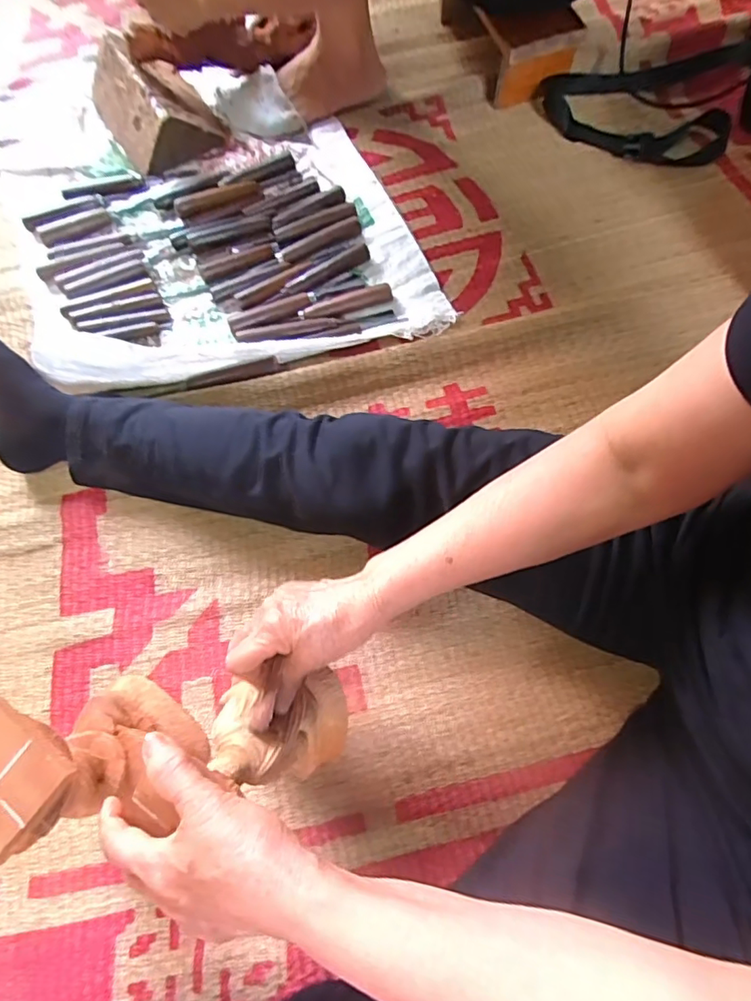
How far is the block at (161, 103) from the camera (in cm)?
73.6
